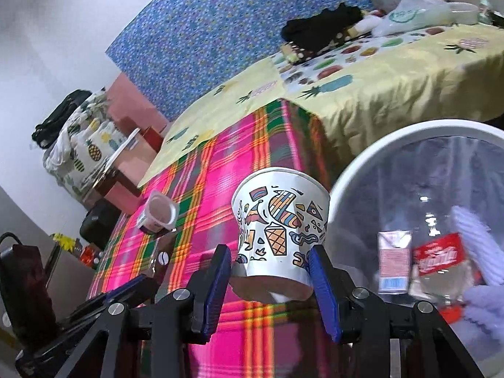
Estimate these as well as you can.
To fit around the patterned paper cup, the fingers should spread 5.2 cm.
distance from the cola bottle at column 440, row 259 to the patterned paper cup at column 279, row 208 is roughly 16.4 cm
The cola bottle appears at a camera distance of 15.7 cm.
The yellow sheet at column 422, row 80 appears at a camera distance of 37.7 cm.
The estimated depth of the white bin from the camera is 19.1 cm.
The depth of the patterned paper cup is 12.9 cm.
